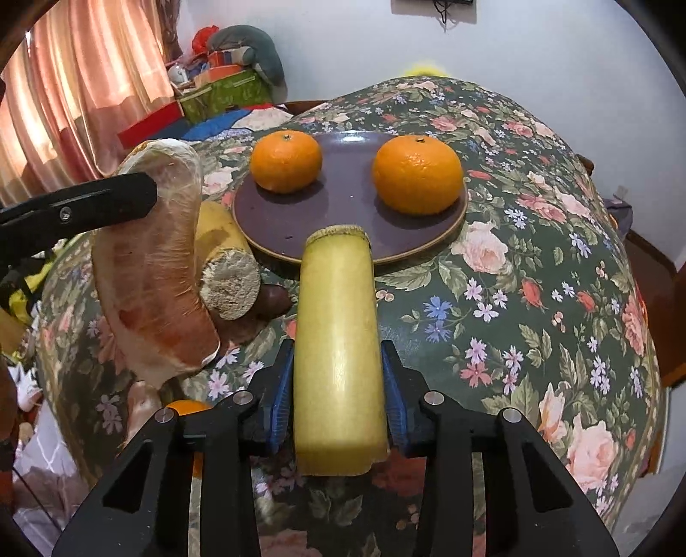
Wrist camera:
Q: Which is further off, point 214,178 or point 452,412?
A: point 214,178
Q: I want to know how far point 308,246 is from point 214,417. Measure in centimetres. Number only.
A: 8.8
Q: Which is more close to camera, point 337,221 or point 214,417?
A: point 214,417
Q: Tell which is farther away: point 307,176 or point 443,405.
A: point 307,176
